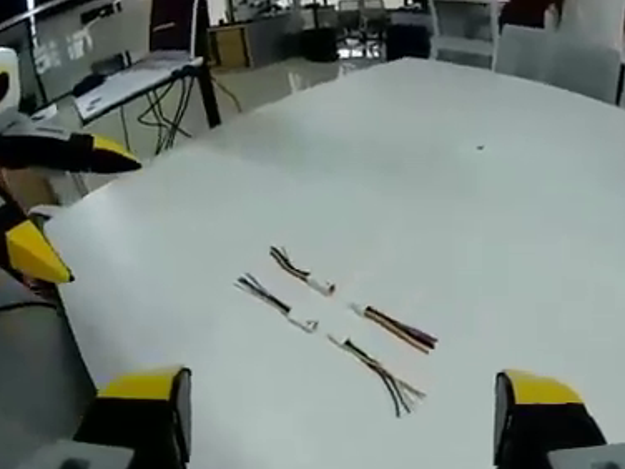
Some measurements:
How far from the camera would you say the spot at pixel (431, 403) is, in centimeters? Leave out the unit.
22.2
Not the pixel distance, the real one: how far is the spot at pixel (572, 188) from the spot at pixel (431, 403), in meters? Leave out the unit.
0.382
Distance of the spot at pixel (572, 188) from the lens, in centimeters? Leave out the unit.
39.7
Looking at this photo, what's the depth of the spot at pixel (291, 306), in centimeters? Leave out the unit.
31.2
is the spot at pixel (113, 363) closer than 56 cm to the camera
yes
